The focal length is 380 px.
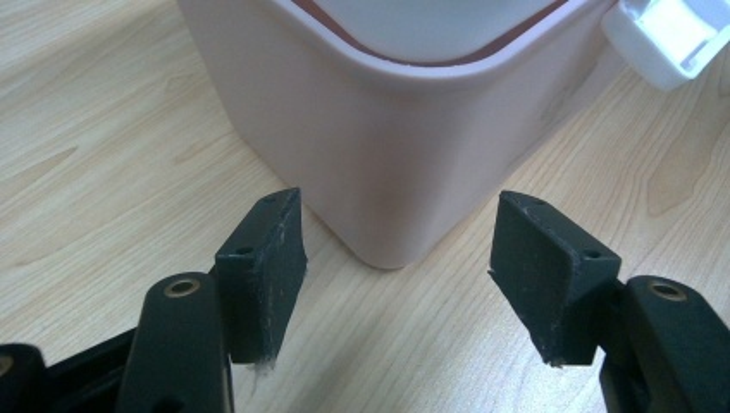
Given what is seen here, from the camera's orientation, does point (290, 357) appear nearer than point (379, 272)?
Yes

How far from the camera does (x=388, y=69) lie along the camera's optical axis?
86 mm

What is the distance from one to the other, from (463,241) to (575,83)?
0.090 m

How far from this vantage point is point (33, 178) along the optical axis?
0.214m

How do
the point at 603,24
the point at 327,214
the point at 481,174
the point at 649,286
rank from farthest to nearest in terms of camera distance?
the point at 327,214 → the point at 481,174 → the point at 603,24 → the point at 649,286

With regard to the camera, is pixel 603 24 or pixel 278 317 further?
pixel 603 24

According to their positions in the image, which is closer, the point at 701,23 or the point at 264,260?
the point at 264,260

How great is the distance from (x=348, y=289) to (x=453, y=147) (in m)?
0.100

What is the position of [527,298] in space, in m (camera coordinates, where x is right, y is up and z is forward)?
(0.039, -0.022, 0.089)

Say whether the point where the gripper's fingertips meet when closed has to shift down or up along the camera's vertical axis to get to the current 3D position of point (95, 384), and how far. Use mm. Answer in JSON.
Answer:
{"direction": "down", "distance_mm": 23}

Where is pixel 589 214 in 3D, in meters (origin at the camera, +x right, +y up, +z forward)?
(0.125, -0.004, 0.207)

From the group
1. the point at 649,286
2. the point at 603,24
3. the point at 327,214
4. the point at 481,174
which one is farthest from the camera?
the point at 327,214

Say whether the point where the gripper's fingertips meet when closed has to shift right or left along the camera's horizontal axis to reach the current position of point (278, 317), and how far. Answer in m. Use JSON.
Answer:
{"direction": "left", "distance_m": 0.029}

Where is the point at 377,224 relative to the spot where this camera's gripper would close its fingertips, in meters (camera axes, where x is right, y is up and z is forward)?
(-0.005, 0.001, 0.034)

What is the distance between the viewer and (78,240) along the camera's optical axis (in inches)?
7.67

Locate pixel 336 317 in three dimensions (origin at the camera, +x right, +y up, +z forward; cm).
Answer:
(-1.4, -5.2, 17.7)

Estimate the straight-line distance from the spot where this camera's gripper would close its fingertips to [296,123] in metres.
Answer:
0.054

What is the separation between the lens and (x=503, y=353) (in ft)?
0.557

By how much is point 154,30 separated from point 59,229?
0.558ft

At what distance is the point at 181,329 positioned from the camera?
0.194 feet

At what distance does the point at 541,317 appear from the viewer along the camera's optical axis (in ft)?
0.273

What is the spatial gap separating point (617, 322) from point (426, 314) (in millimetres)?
114

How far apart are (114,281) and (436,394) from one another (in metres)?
0.163

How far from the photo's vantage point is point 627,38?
4.49 inches

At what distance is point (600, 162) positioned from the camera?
0.740ft

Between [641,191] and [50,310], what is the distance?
31.8 cm

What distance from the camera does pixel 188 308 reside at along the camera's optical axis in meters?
0.063
